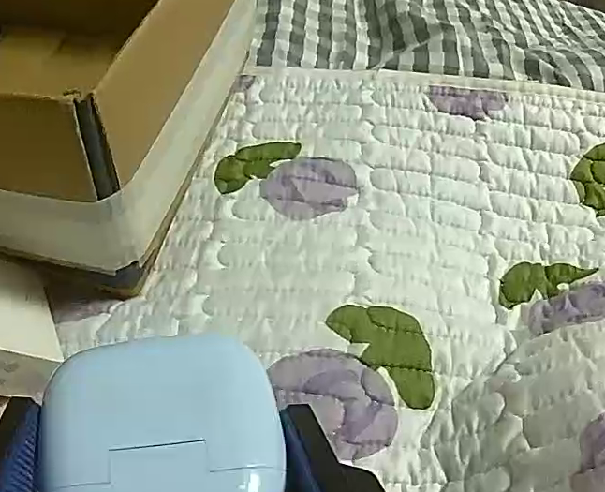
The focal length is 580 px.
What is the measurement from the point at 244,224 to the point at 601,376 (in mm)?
166

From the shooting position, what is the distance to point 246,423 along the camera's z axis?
0.335ft

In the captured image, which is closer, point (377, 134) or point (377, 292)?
point (377, 292)

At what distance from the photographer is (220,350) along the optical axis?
113 mm

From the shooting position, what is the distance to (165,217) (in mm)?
236

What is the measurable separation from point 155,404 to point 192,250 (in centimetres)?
15.4

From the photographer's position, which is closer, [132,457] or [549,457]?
[132,457]

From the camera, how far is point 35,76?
30.9cm

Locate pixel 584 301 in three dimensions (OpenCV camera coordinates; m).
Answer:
(0.124, 0.022, 0.228)

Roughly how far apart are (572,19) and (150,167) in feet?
1.513

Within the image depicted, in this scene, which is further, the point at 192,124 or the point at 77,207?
the point at 192,124

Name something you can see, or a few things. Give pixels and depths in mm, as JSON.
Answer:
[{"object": "open cardboard box", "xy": [12, 57], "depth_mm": 317}, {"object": "light blue earbud case", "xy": [162, 449], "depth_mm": 96}]

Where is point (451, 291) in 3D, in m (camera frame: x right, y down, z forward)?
(0.066, 0.019, 0.247)

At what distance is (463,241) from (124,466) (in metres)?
0.209

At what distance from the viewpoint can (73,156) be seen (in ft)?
0.525

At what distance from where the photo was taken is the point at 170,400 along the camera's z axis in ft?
0.336

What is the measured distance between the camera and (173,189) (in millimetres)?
238

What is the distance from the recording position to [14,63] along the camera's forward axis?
0.315 meters
